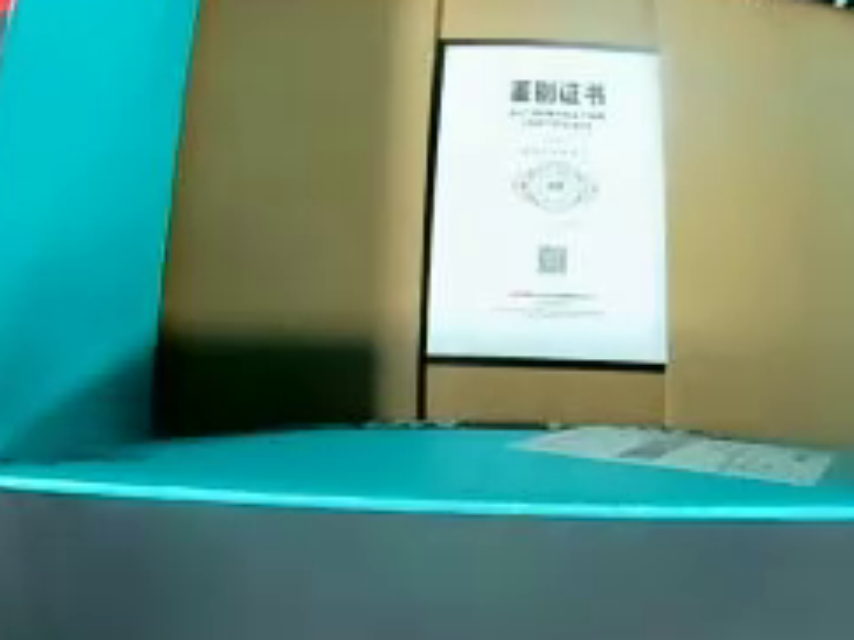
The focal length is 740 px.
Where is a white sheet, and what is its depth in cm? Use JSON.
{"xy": [547, 204], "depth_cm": 34.8}
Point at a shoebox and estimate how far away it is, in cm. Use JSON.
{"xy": [82, 187], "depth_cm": 25.6}
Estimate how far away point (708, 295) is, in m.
0.349
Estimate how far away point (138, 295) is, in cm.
31.7
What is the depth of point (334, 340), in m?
0.347
